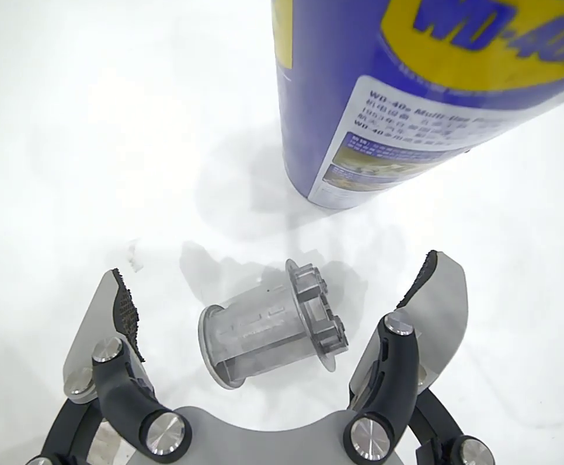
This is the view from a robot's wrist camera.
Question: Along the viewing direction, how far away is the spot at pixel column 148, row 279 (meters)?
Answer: That's 0.171 m.

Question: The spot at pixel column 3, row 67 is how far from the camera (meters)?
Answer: Maybe 0.176 m.

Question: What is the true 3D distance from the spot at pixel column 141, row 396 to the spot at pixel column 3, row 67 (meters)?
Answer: About 0.241 m.

